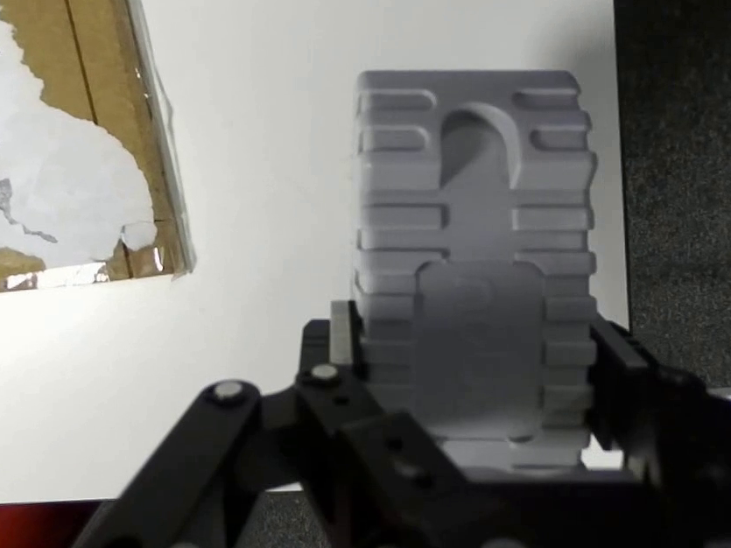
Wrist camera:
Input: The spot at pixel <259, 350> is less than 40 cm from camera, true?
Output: yes
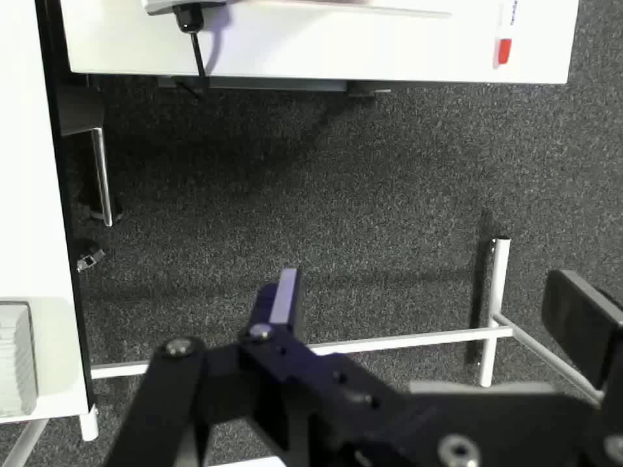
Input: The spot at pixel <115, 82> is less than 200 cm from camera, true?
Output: yes
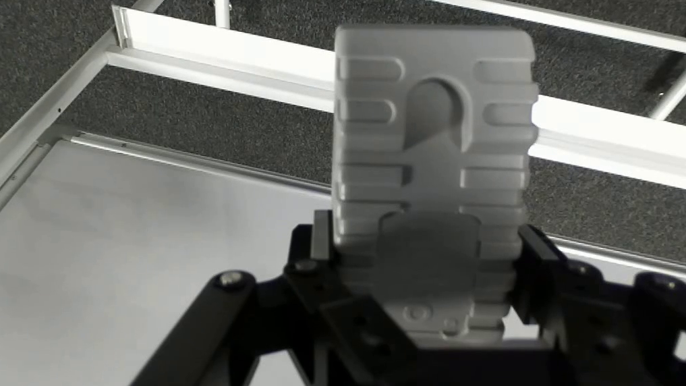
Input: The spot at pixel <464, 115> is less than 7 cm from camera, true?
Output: no
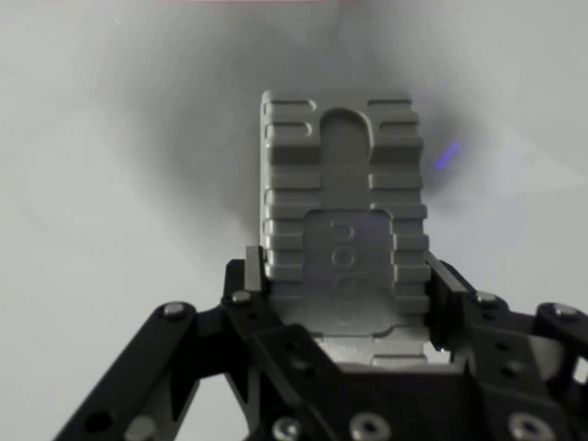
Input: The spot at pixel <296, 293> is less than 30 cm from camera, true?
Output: yes
